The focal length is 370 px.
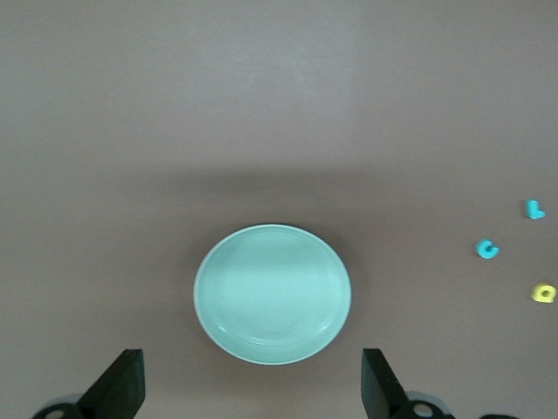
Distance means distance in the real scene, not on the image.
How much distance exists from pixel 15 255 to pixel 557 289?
2.386 ft

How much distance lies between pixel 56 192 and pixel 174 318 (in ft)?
0.73

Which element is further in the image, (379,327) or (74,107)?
(379,327)

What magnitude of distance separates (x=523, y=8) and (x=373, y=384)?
1.533 ft

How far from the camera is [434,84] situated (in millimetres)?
431

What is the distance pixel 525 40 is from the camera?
0.42 metres

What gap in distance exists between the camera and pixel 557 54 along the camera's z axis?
0.42 meters

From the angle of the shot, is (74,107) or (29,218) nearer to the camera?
(74,107)

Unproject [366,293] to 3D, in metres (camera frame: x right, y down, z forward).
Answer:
(0.118, 0.114, 0.496)

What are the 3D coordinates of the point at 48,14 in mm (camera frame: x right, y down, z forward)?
(-256, -216, 409)

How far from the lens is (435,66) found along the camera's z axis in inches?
16.80

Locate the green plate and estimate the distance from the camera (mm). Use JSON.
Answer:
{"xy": [272, 292], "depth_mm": 490}

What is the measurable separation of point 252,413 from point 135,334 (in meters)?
0.21

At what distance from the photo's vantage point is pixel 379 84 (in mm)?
431

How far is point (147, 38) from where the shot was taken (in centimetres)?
41.6

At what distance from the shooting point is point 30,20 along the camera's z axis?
41.1 cm

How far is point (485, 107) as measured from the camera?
0.44 m

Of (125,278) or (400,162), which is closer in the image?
(400,162)
